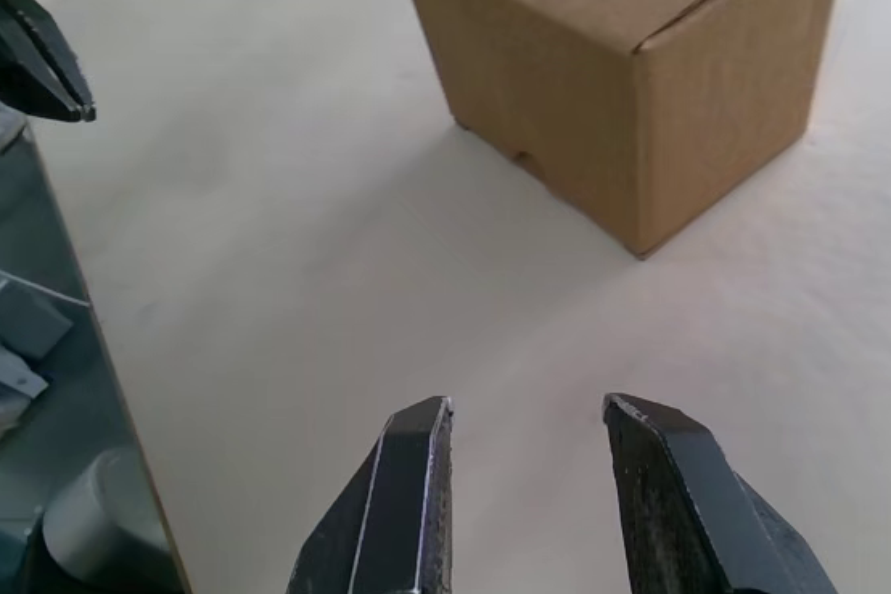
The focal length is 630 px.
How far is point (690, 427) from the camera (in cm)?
7.7
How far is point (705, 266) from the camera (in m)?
0.204
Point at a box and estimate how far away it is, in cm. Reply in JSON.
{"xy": [642, 97], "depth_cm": 16.1}
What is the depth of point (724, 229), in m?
0.209
